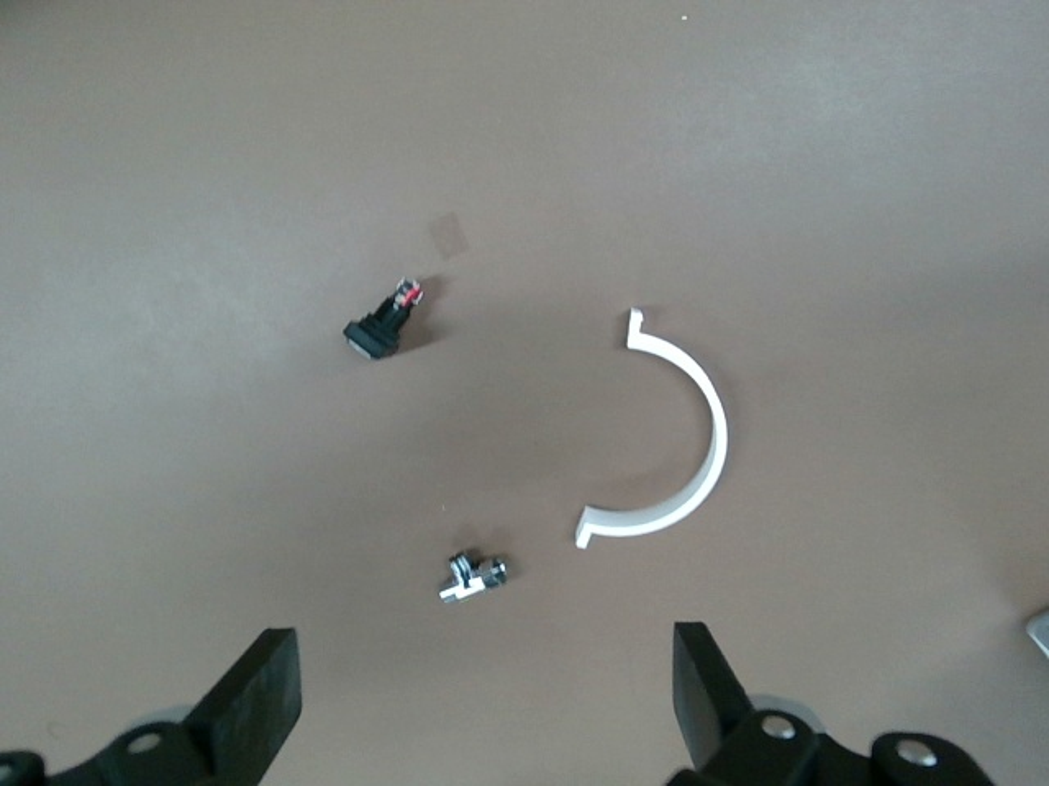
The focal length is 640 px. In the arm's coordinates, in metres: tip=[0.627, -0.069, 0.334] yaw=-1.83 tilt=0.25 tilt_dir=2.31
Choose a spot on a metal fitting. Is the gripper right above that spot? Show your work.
Metal fitting: pixel (471, 577)
Going straight down, the gripper lands at: (576, 351)
Offset right in the image ≈ -0.087 m
Offset up in the image ≈ -0.193 m
Image right, in the arm's axes = (cos(yaw), sin(yaw)) = (cos(-1.83), sin(-1.83)) = (-0.256, -0.967)
Image up, in the arm's axes = (-sin(yaw), cos(yaw)) = (0.967, -0.256)
Move = offset right × image right + offset up × image up = -0.087 × (-0.256, -0.967) + (-0.193) × (0.967, -0.256) = (-0.164, 0.134) m
Target = tip + move = (0.627, -0.069) + (-0.164, 0.134) = (0.463, 0.065) m
Distance to move = √((-0.164)² + 0.134²) = 0.212 m
Lined up (within 0.02 m)? 0.212 ≥ 0.02, so no
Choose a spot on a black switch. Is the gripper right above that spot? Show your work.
Black switch: pixel (387, 325)
Going straight down, the gripper lands at: (576, 351)
Offset right in the image ≈ -0.137 m
Offset up in the image ≈ 0.025 m
Image right, in the arm's axes = (cos(yaw), sin(yaw)) = (cos(-1.83), sin(-1.83)) = (-0.256, -0.967)
Image up, in the arm's axes = (-sin(yaw), cos(yaw)) = (0.967, -0.256)
Move = offset right × image right + offset up × image up = -0.137 × (-0.256, -0.967) + 0.025 × (0.967, -0.256) = (0.059, 0.126) m
Target = tip + move = (0.627, -0.069) + (0.059, 0.126) = (0.686, 0.057) m
Distance to move = √(0.059² + 0.126²) = 0.139 m
Lined up (within 0.02 m)? 0.139 ≥ 0.02, so no
